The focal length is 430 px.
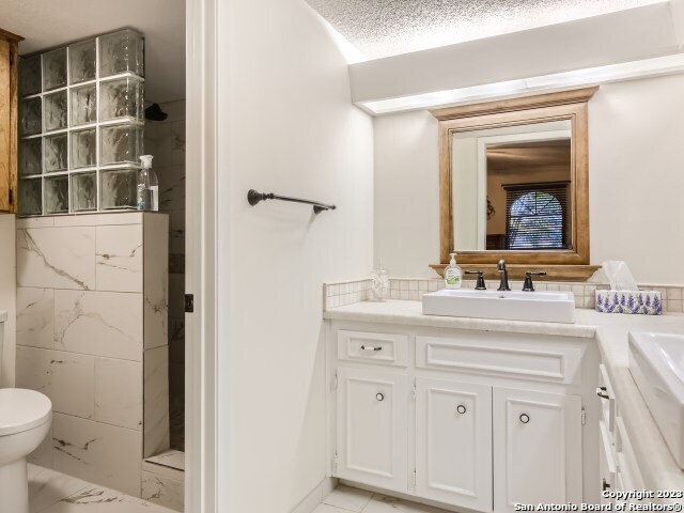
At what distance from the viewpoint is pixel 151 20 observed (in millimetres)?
2027

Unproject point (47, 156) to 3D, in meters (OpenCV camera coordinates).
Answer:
(-1.57, -0.53, 2.31)

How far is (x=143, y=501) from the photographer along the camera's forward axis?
6.61 ft

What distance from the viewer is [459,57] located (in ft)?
7.06

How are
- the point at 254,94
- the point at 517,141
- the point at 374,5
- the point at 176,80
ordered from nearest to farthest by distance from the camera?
the point at 254,94 < the point at 374,5 < the point at 517,141 < the point at 176,80

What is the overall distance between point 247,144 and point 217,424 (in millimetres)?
968

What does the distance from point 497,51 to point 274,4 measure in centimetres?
107

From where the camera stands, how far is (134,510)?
195 centimetres

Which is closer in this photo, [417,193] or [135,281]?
[135,281]

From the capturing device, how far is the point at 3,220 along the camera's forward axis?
2324 mm

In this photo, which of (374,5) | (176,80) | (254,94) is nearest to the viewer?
(254,94)

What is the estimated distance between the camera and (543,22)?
2.12 meters

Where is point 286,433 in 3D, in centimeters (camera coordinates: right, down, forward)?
(-23, 73, 177)

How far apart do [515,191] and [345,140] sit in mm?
945

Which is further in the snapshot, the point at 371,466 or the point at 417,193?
the point at 417,193

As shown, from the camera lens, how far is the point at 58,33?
2150 millimetres

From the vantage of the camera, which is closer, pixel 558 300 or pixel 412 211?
pixel 558 300

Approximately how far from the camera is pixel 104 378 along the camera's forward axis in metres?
2.13

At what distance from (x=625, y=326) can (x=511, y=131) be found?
1.18 metres

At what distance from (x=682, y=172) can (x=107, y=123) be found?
2715 millimetres

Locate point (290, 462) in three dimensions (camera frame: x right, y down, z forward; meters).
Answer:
(-0.22, 0.85, 1.79)

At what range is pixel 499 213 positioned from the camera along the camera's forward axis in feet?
7.66

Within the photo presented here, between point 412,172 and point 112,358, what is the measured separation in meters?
1.89
